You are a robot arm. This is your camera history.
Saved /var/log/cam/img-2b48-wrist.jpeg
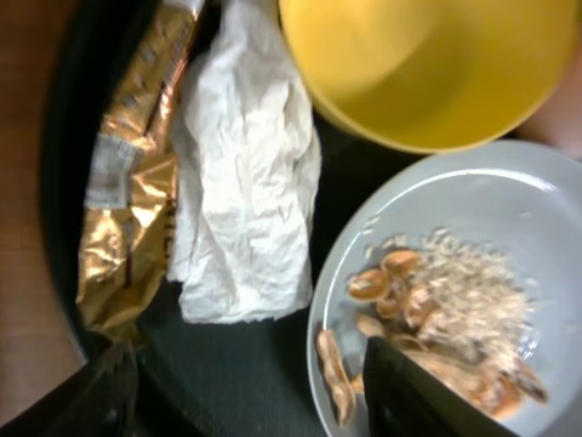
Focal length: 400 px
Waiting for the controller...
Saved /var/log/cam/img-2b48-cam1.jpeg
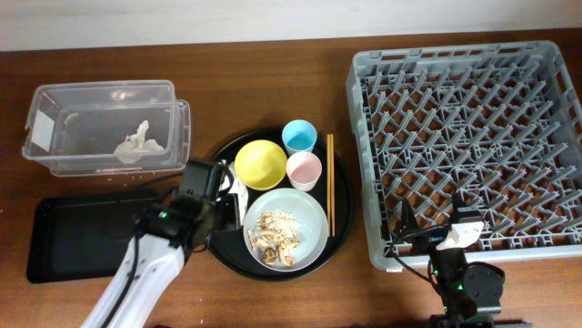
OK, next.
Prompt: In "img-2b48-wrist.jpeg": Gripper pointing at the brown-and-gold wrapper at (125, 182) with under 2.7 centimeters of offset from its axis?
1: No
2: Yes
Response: 1

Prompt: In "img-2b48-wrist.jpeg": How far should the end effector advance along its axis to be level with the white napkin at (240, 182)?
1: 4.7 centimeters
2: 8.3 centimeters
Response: 2

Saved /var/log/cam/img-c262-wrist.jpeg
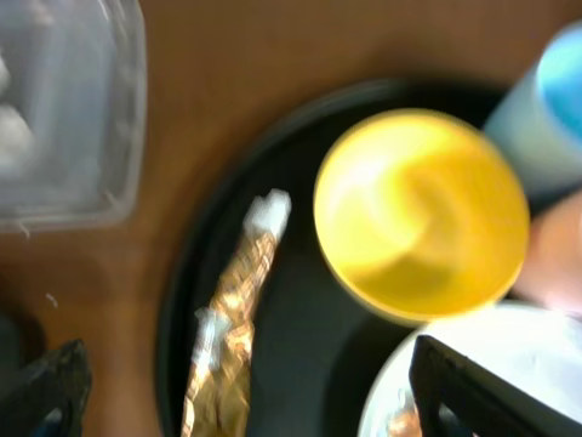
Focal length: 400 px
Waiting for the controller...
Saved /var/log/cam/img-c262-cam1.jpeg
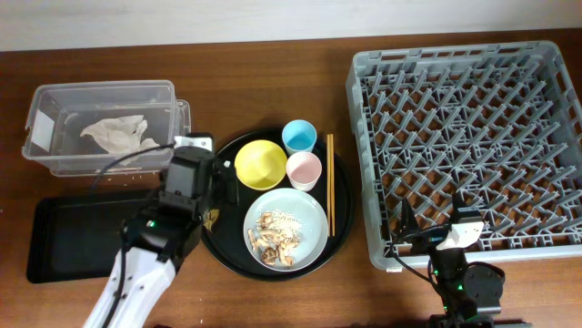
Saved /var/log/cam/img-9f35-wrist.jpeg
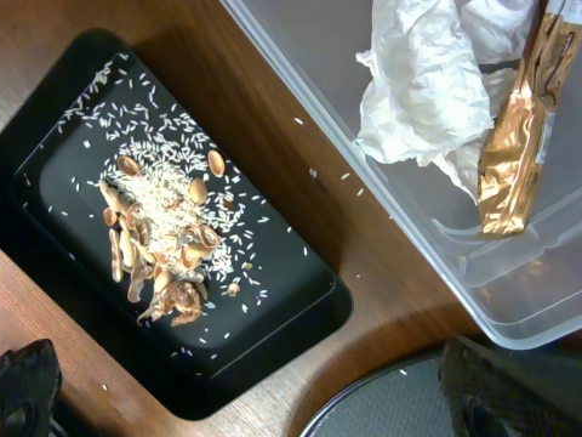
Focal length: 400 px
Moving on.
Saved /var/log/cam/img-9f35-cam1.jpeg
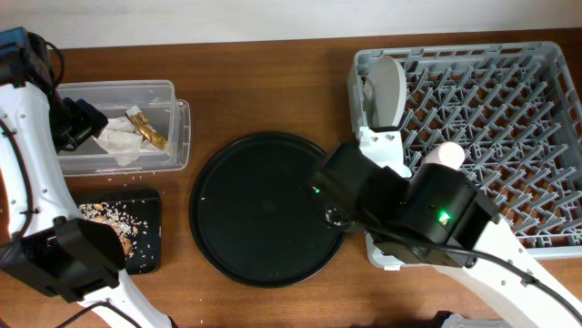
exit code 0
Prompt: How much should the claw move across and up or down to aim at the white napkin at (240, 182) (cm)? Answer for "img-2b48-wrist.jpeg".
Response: Left by 0.5 centimeters, up by 1.4 centimeters.

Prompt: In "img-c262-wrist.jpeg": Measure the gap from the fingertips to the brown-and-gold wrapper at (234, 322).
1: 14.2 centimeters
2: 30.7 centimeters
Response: 1

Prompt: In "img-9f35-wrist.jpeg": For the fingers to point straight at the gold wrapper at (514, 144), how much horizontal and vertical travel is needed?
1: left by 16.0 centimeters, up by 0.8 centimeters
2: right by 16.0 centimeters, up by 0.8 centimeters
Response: 2

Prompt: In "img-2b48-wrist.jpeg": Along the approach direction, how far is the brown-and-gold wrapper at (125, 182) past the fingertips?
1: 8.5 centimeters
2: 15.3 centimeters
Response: 1

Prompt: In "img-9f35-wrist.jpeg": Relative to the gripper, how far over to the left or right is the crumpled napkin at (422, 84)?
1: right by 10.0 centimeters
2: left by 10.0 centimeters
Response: 1

